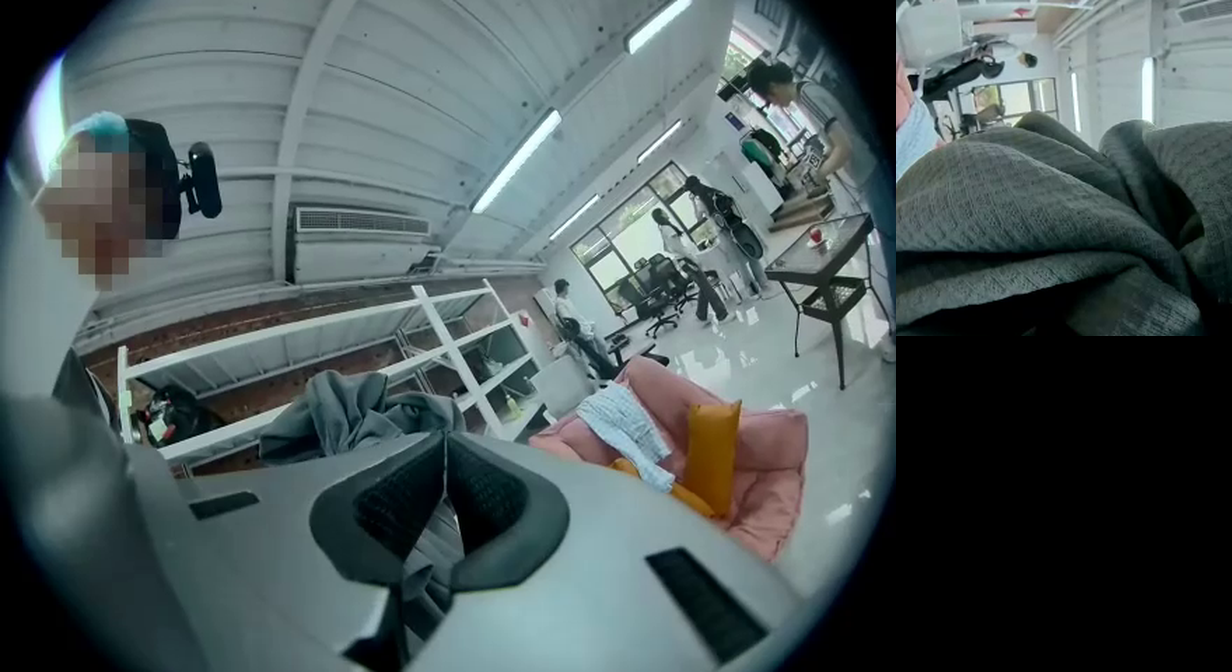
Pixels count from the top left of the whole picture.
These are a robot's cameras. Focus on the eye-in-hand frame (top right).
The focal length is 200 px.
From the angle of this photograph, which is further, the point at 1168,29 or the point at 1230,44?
the point at 1168,29

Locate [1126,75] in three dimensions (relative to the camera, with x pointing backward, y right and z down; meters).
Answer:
(-3.130, 0.921, -1.528)

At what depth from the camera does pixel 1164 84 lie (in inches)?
91.65

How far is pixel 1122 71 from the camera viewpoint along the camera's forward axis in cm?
323.5

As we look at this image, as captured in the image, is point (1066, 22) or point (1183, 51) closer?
point (1183, 51)

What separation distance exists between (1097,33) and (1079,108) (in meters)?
1.611

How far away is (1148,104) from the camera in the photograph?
2.116 metres

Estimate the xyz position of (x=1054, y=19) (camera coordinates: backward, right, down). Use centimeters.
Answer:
(-429.0, -42.6, -325.1)

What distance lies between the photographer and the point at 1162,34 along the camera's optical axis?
83.35 inches

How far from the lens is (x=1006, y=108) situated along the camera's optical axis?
6039mm

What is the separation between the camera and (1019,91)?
6.051 m

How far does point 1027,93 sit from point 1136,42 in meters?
3.974

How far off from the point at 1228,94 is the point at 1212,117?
1.029 feet

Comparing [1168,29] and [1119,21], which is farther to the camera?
[1119,21]

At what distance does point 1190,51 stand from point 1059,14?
3177 mm

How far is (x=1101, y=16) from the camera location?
2.803 metres

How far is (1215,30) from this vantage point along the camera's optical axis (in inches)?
57.20

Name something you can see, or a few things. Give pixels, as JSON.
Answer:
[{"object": "cloth", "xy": [1114, 236]}]
